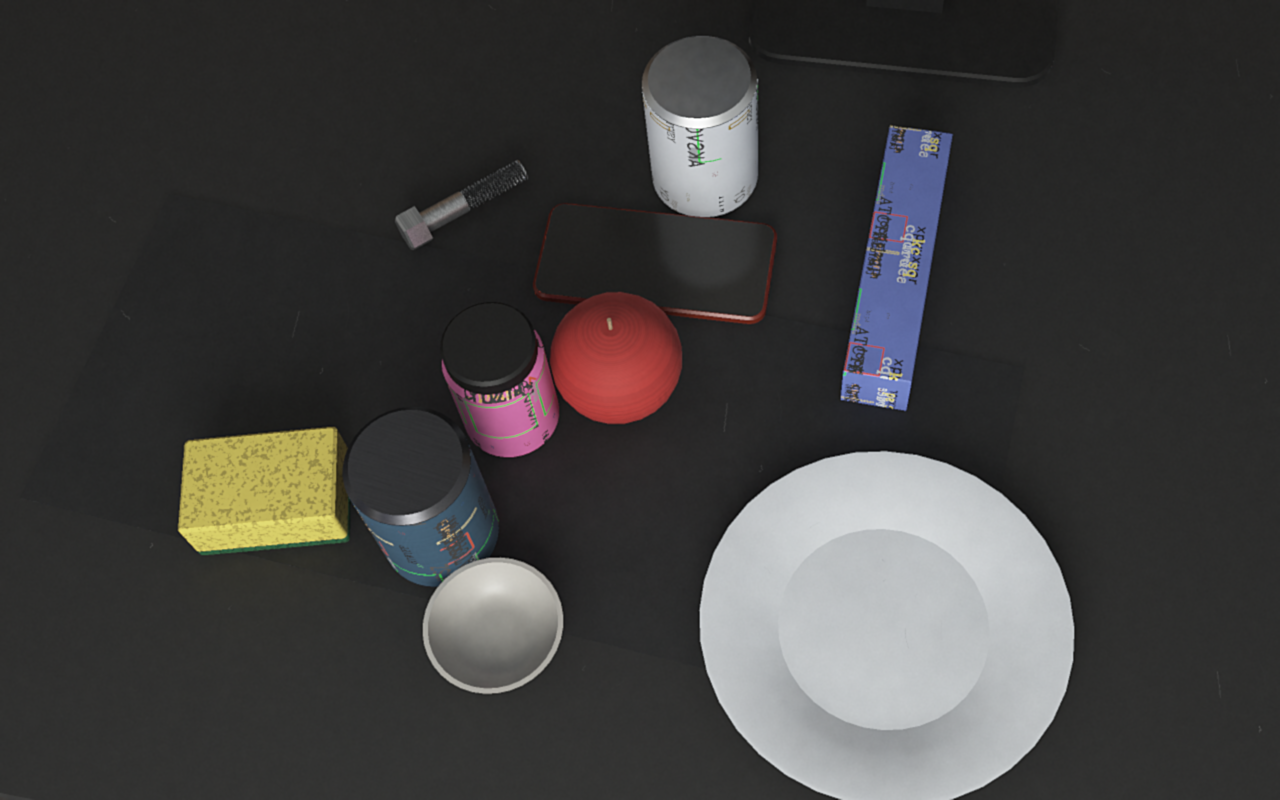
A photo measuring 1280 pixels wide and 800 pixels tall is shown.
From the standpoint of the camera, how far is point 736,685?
887 millimetres

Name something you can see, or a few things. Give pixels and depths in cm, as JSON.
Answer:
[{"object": "bolt", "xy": [456, 205], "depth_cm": 104.9}, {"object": "can", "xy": [421, 493], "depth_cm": 85.2}]

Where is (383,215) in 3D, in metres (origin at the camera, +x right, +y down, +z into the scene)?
(-0.182, -0.131, 1.074)

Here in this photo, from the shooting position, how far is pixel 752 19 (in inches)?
43.95

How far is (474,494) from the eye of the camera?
0.879m

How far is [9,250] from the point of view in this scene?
1.084 metres

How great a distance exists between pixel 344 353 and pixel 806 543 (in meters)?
0.338

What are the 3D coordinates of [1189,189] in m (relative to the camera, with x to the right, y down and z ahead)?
(0.375, -0.143, 1.034)

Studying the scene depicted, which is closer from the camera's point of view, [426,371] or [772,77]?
[426,371]

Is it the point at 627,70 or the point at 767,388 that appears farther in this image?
the point at 627,70

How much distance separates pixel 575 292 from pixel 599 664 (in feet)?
0.842

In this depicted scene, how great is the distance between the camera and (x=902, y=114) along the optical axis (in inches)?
42.51

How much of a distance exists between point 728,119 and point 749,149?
0.170ft

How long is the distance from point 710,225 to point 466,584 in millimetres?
301

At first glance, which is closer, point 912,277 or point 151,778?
point 151,778

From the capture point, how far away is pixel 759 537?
0.929 m

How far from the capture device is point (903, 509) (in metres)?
0.934

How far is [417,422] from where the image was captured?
0.872 metres
